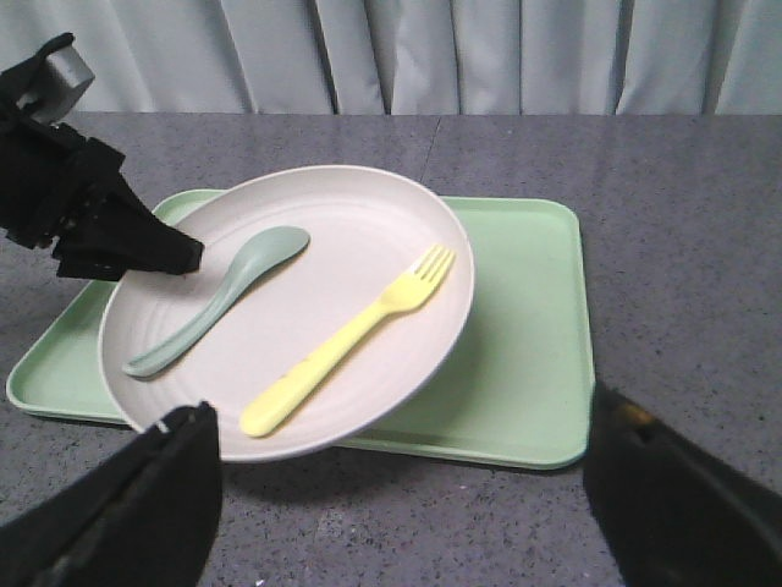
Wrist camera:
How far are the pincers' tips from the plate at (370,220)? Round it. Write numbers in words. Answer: thirty centimetres
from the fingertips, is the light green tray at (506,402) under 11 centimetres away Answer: no
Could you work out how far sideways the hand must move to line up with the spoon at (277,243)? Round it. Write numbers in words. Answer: left eight centimetres
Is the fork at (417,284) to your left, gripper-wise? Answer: no
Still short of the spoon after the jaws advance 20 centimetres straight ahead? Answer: yes
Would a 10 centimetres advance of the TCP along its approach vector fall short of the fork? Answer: yes
